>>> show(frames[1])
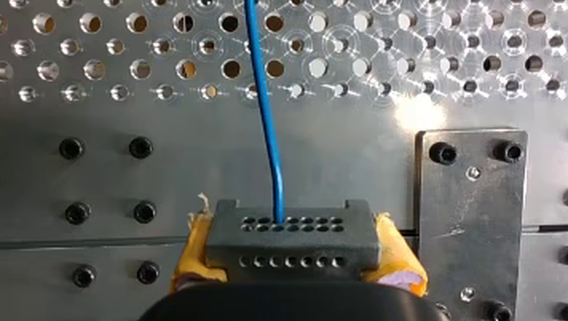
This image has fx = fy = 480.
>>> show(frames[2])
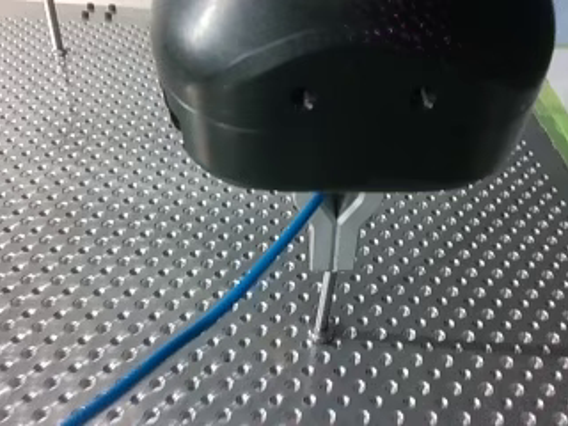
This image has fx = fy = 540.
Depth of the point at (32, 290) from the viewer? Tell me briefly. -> Maybe 369 mm.
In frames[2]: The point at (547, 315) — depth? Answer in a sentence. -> The camera is 380 mm from the point at (547, 315).
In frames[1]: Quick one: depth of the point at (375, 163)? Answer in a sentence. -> The camera is 228 mm from the point at (375, 163).
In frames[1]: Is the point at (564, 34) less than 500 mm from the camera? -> Yes.
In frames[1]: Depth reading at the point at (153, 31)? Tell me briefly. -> About 213 mm.
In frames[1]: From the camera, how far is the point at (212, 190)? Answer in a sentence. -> The depth is 226 mm.
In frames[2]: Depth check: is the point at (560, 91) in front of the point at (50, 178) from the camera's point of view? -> No.
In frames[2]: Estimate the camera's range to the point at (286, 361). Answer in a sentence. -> I'd say 336 mm.
